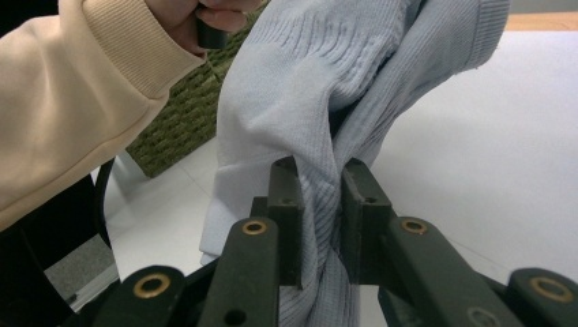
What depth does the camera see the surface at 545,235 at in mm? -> 178mm
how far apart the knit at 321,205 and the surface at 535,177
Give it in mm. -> 201mm
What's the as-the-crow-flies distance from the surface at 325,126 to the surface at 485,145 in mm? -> 212mm
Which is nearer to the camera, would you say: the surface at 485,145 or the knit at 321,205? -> the knit at 321,205
